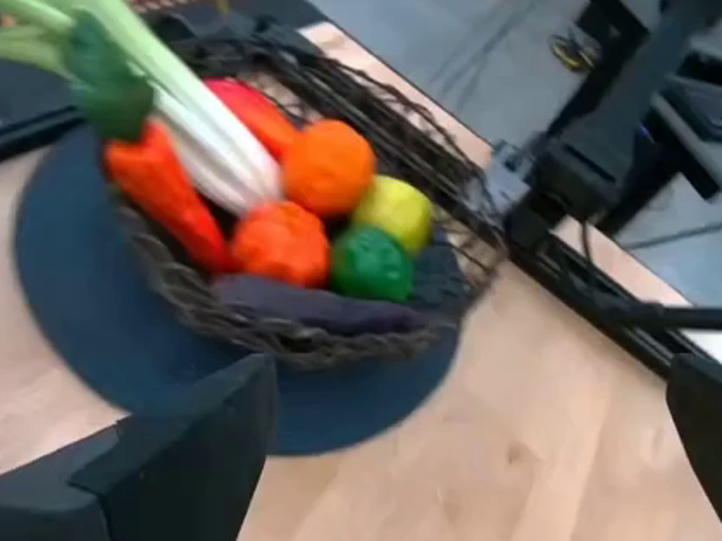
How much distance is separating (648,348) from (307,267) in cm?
41.2

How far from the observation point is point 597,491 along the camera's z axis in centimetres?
46.7

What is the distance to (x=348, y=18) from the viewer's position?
8.642 ft

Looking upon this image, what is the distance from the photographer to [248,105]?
463 mm

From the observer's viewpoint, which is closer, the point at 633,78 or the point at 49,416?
the point at 49,416

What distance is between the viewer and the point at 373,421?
42.9 cm

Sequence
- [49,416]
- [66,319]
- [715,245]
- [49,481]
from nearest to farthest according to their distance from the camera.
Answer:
[49,481] < [49,416] < [66,319] < [715,245]

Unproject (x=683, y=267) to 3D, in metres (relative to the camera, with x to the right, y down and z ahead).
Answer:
(1.519, -0.013, 2.480)

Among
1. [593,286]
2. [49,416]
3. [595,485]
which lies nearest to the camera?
[49,416]

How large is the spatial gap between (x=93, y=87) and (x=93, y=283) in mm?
148

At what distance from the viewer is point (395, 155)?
0.63 metres

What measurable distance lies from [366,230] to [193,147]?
0.451 ft

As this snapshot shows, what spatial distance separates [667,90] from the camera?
3.190ft

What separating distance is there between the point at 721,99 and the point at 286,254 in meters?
1.05

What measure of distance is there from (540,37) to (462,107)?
4.451 ft

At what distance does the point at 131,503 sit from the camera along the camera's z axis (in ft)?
0.22

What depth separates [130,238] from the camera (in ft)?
1.19

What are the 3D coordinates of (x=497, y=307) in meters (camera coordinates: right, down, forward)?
(0.142, 0.038, 0.566)

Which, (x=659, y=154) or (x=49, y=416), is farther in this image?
(x=659, y=154)

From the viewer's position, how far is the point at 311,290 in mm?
408

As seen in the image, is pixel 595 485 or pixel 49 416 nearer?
pixel 49 416

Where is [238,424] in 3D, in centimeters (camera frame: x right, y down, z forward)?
(-1.9, 2.5, 9.2)

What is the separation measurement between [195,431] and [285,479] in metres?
0.33
